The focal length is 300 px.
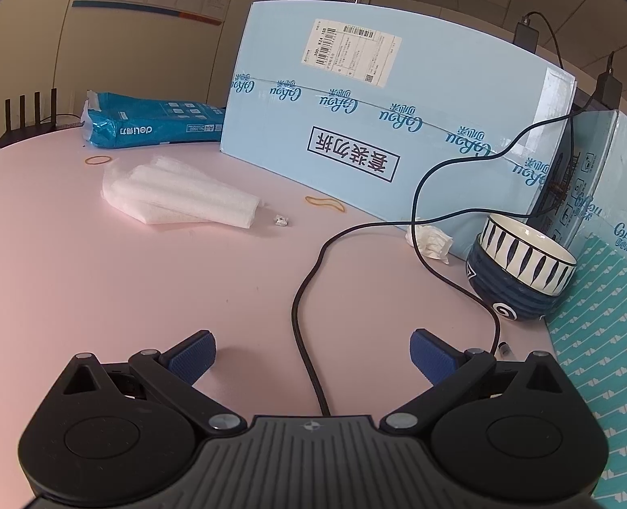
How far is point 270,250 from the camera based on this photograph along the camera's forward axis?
243 millimetres

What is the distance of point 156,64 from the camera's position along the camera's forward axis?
1.358 meters

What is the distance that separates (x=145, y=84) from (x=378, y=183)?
1751mm

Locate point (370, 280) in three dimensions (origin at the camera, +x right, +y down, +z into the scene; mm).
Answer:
(47, 21, 242)

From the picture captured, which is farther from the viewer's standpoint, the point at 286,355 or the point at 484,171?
the point at 484,171

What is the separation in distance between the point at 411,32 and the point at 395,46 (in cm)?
2.9

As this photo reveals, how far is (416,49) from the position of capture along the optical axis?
271 millimetres

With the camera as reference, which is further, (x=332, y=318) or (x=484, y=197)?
(x=484, y=197)

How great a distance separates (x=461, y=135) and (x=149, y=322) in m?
0.335

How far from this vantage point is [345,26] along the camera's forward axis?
298 millimetres

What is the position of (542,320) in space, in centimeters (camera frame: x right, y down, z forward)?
(25.4, 7.1, 25.9)

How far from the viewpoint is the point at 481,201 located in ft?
0.975

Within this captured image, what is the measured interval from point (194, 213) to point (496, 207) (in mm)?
309

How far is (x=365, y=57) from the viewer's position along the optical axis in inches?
12.00

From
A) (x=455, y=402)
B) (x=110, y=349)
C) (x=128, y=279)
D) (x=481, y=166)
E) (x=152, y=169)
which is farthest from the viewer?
(x=481, y=166)

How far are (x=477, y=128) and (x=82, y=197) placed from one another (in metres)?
0.422

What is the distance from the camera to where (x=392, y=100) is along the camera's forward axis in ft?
1.021

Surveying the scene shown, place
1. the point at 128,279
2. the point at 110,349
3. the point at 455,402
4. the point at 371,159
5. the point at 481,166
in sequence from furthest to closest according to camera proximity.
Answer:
the point at 371,159, the point at 481,166, the point at 128,279, the point at 110,349, the point at 455,402

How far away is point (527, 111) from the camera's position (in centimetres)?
23.3

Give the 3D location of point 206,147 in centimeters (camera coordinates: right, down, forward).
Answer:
(-18.7, -18.9, 48.3)

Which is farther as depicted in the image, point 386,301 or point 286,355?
point 386,301

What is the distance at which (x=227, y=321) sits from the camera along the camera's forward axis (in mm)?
166

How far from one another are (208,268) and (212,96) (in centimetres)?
215.1
